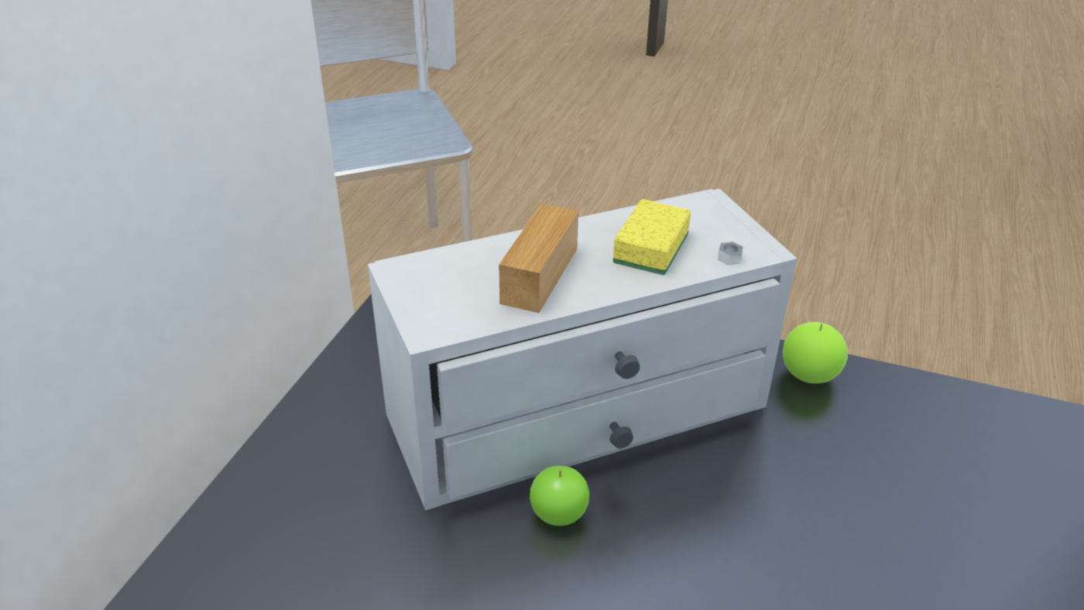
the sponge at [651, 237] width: 0.07 meters
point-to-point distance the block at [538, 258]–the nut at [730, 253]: 0.23 meters
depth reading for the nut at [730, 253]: 1.06 meters
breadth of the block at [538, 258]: 0.06 meters
